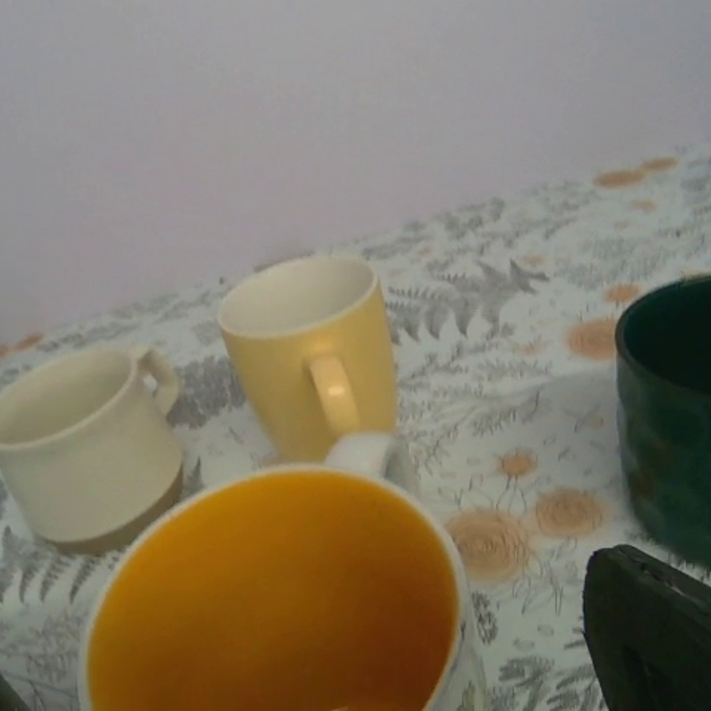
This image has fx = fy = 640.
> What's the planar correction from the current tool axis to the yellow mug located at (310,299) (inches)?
To line the gripper up with the yellow mug located at (310,299) in its own frame, it should move 0.7 inches to the right and 1.9 inches down.
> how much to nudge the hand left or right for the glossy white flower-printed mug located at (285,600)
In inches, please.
For the fingers to line up with the glossy white flower-printed mug located at (285,600), the hand should shift 0.1 inches to the right.
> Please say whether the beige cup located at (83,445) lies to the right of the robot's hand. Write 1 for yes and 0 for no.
0
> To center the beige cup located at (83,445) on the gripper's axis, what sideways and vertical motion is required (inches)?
The alignment correction needed for the beige cup located at (83,445) in the gripper's frame is 3.7 inches to the left and 3.9 inches down.
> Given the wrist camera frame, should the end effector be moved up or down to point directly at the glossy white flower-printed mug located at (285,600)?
For the fingers to point right at the glossy white flower-printed mug located at (285,600), the wrist-cam view says move down.
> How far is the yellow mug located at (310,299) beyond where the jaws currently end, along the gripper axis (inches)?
For the fingertips to be even with the yellow mug located at (310,299), the arm must advance 9.9 inches.
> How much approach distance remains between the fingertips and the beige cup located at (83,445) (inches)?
Measured along the approach axis, the fingertips are short of the beige cup located at (83,445) by 7.4 inches.
